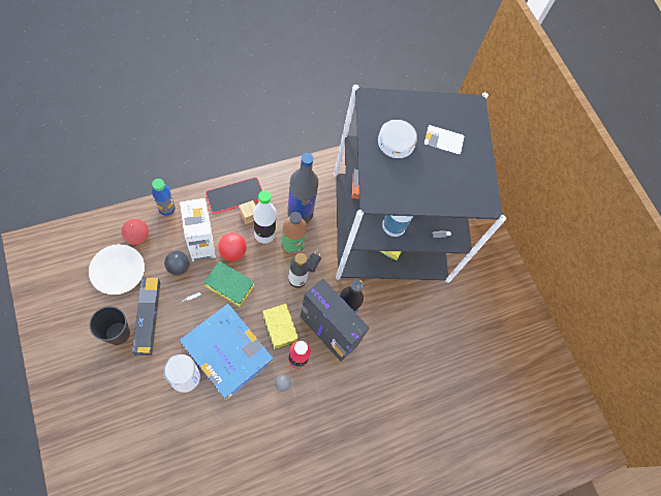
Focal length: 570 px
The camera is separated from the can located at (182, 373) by 1.34 m.
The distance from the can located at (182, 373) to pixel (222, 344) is 0.14 m.
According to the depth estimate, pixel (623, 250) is 1.27 m from the camera.
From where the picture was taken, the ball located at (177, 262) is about 1.49 m away.
